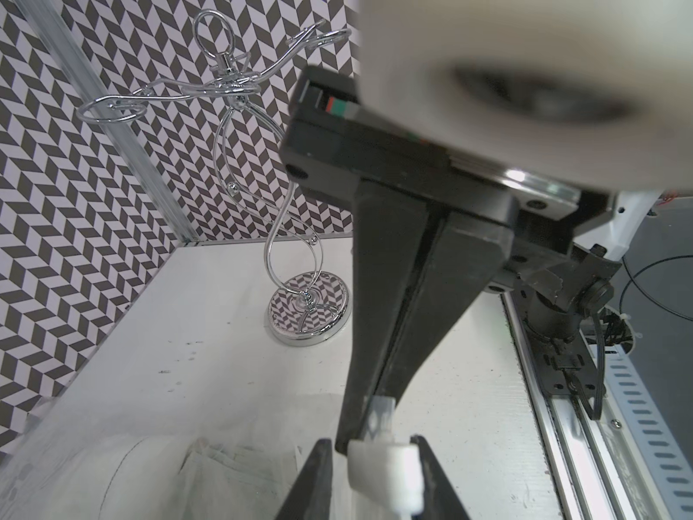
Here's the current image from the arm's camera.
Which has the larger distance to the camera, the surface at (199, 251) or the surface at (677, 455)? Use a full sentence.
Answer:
Of the pair the surface at (199, 251) and the surface at (677, 455), the one farther out is the surface at (199, 251).
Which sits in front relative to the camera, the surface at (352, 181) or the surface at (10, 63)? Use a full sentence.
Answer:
In the comparison between the surface at (352, 181) and the surface at (10, 63), the closer to the camera is the surface at (352, 181).
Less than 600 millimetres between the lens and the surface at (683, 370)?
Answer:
Yes.
